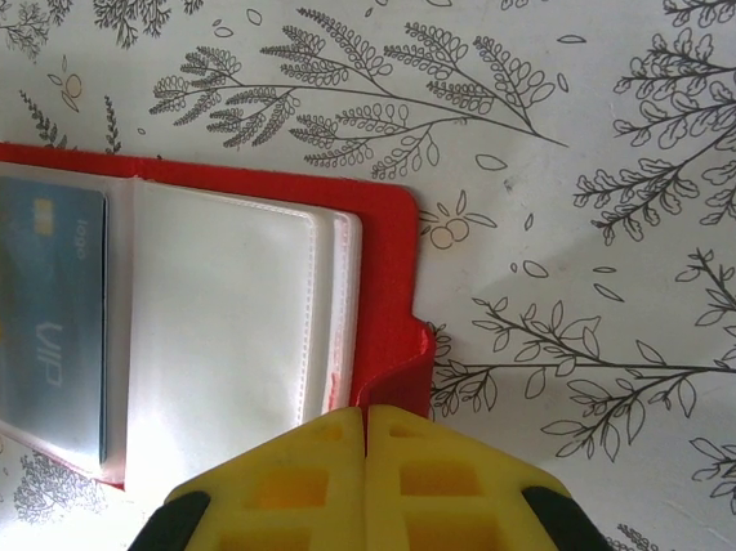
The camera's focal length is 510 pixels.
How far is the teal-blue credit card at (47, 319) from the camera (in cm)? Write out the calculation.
True size ≈ 8.5 cm
Opposite edges: (47, 183), (47, 442)
Size in the image = 442 - 183 = 259 px
Distance = focal length · true size / size in the image = 510 · 8.5 / 259 = 16.7 cm
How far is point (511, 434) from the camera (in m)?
0.107
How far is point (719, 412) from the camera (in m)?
0.090
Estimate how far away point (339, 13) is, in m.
0.116
